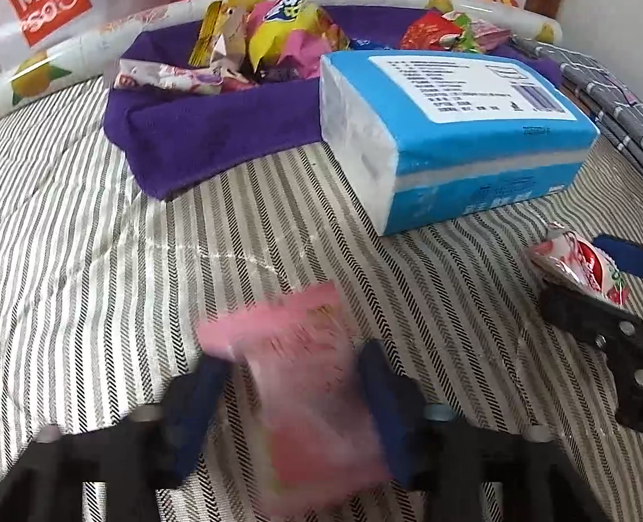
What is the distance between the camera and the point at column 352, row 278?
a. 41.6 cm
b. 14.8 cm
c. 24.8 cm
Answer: b
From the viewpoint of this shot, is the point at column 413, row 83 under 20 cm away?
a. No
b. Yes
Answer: b
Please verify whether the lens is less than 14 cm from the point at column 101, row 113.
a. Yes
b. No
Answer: b
